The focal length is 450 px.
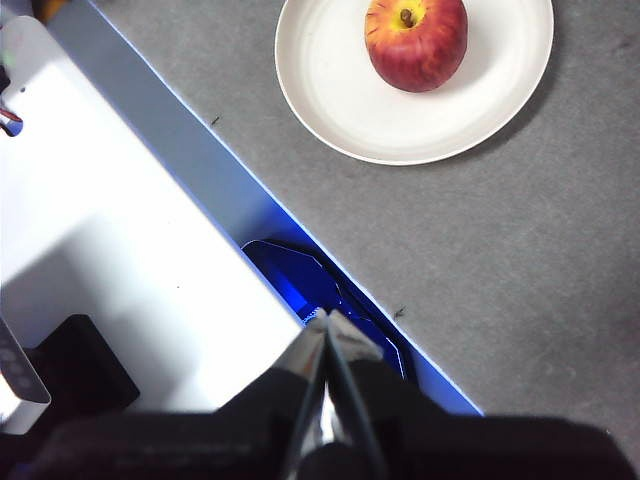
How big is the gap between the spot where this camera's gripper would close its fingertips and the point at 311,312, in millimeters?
794

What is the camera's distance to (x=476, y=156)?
331mm

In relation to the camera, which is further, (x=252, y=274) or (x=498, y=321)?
(x=252, y=274)

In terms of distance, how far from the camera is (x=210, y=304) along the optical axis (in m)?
0.36

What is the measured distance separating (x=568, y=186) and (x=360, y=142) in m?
0.15

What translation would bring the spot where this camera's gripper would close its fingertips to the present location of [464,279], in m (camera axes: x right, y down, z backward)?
(0.096, 0.003, -0.184)

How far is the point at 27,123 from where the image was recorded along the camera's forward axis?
42.9 cm

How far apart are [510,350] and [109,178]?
1.155ft

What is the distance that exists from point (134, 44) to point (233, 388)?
12.42 inches

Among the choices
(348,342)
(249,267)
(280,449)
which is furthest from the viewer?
(249,267)

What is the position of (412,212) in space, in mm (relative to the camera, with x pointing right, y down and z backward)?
(63, -19, -334)

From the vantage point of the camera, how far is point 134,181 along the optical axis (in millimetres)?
392

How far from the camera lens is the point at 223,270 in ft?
1.18

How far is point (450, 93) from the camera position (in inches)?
13.38

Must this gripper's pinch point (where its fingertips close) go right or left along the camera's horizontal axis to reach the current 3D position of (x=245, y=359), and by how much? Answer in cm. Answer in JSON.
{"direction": "left", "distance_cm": 6.3}

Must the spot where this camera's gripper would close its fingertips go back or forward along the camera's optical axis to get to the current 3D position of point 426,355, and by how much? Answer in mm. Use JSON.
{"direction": "forward", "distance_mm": 181}

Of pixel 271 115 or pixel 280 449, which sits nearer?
pixel 280 449

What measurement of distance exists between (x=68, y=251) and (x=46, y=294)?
0.04m

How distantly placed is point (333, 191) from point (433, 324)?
4.89 inches

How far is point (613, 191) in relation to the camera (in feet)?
1.00

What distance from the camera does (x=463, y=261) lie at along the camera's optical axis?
320 mm

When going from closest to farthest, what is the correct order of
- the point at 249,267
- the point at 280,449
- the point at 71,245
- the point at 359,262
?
the point at 280,449 < the point at 359,262 < the point at 249,267 < the point at 71,245

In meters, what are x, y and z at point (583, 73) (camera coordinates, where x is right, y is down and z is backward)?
(0.183, -0.118, -0.324)

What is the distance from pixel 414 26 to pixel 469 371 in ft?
0.76

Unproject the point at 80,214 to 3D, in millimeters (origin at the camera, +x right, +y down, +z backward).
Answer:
(-218, -21, -399)

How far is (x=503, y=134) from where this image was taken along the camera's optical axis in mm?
330

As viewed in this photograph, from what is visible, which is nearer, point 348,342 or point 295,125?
point 348,342
